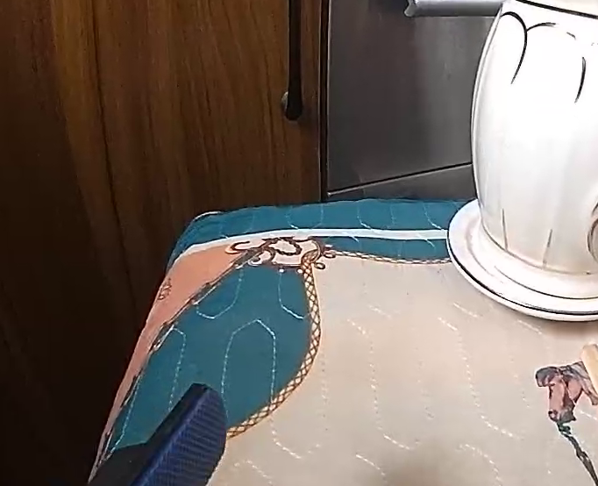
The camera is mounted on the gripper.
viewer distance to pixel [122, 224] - 17.5 inches.
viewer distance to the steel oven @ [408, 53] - 18.1 inches.
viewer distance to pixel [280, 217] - 11.7 inches.
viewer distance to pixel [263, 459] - 6.9 inches.
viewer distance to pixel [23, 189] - 15.6 inches.
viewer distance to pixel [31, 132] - 14.9 inches.
